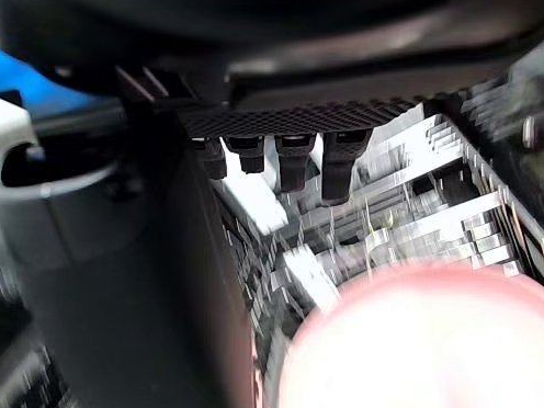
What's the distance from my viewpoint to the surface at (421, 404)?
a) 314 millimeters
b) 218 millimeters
b
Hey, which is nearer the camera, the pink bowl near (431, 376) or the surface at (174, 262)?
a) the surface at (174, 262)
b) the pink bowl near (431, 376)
a
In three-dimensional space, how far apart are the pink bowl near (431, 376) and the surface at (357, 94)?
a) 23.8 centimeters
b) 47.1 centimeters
a
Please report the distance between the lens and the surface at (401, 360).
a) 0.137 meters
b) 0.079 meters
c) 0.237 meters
c
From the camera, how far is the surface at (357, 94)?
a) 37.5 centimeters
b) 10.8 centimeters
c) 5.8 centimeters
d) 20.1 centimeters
c
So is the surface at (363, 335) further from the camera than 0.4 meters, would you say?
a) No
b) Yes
a
